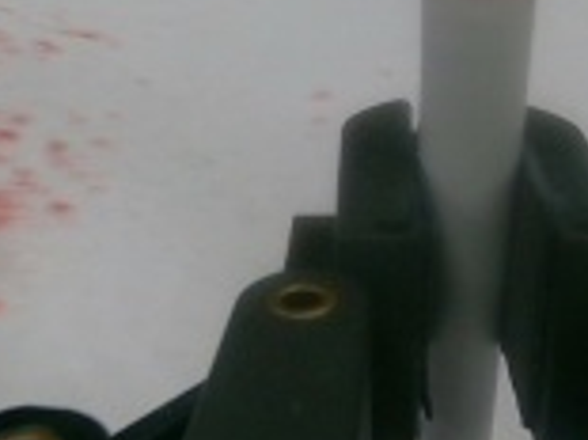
For pixel (96,85) versus pixel (312,385), the deeper object is pixel (96,85).
Measured from the camera, the farther of the red-capped whiteboard marker at (472,172) and pixel (165,43) is pixel (165,43).
From where the picture was taken, pixel (70,248) is about 0.208 m away.
The direct distance between pixel (544,407) and the red-capped whiteboard marker at (472,172) works out to 0.024 m.
